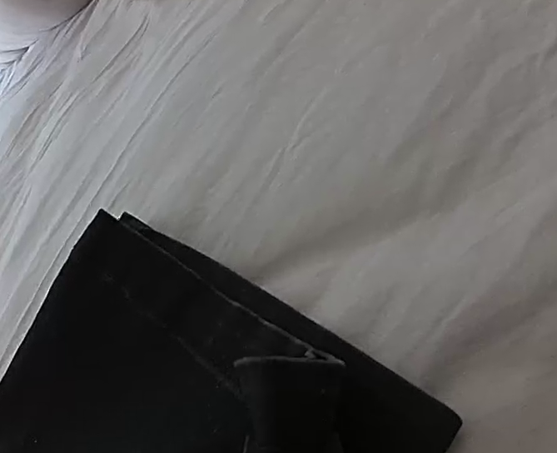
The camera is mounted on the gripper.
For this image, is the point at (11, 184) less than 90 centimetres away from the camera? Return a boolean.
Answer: true
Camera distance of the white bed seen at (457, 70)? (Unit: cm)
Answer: Somewhere near 18.3 centimetres.
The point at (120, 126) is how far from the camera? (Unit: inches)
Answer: Looks like 13.7 inches.
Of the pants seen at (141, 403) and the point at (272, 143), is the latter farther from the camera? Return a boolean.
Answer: true
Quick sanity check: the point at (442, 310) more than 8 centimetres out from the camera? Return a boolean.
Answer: true
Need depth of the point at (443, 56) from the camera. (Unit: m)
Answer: 0.192 metres.
